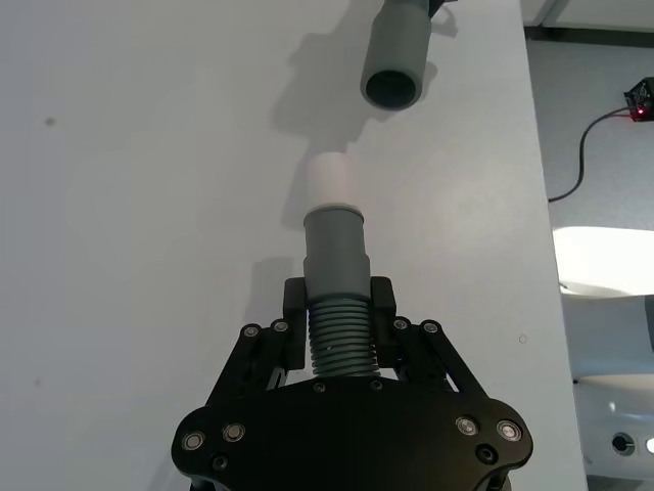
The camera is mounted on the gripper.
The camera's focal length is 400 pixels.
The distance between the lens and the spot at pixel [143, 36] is 0.293 meters.
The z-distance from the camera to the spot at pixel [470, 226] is 0.252 meters.
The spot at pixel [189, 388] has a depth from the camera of 0.211 meters.
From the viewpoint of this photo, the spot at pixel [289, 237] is 0.243 meters away.
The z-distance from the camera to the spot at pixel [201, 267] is 0.235 meters.
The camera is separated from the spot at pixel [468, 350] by 0.224 meters.
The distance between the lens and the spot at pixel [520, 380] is 0.219 meters.
